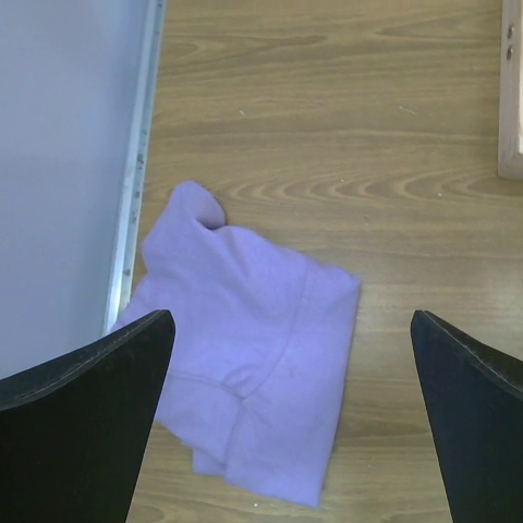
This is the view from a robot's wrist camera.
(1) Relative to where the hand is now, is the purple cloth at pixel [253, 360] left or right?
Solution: I'm going with left.
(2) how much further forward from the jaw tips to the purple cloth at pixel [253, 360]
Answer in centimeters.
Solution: Roughly 8.3 cm.
